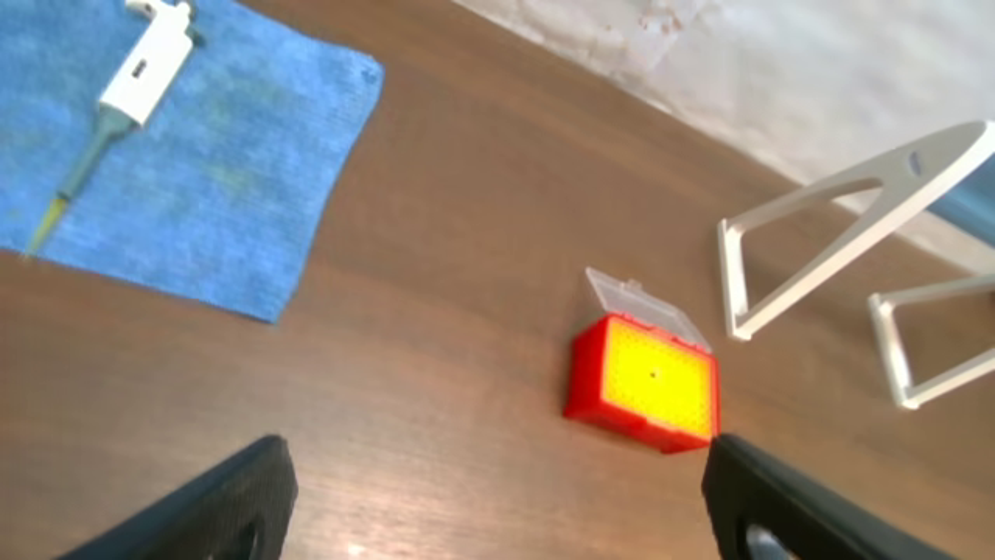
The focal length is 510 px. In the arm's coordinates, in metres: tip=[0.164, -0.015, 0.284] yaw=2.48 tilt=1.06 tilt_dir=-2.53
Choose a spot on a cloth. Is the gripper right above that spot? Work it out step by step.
Cloth: pixel (192, 218)
Where the gripper would land: (304, 527)
Gap right in the image ≈ -0.128 m
Gap up in the image ≈ 0.203 m
Image right, in the arm's axes = (cos(yaw), sin(yaw)) = (cos(2.48), sin(2.48)) = (-0.789, 0.614)
Image up, in the arm's axes = (-sin(yaw), cos(yaw)) = (-0.614, -0.789)
Move = gap right × image right + gap up × image up = -0.128 × (-0.789, 0.614) + 0.203 × (-0.614, -0.789) = (-0.024, -0.239) m
Goal = tip + move = (0.164, -0.015) + (-0.024, -0.239) = (0.140, -0.254) m
Distance to move = √((-0.024)² + (-0.239)²) = 0.240 m
Lined up (within 0.02 m)? 0.240 ≥ 0.02, so no
